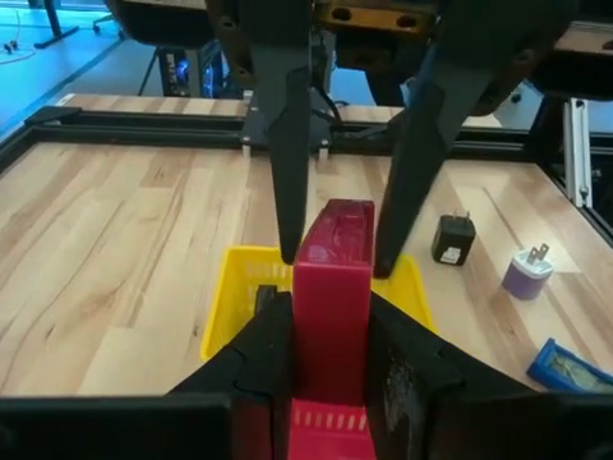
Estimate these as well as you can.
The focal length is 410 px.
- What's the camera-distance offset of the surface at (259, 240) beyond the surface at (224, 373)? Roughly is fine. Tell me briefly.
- By about 15 inches.
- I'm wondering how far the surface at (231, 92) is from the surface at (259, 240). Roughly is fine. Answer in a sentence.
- They're about 88 inches apart.
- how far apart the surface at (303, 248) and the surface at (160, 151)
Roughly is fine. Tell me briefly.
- Around 21 inches.
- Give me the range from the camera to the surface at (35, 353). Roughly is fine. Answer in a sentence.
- The camera is 12 inches from the surface at (35, 353).
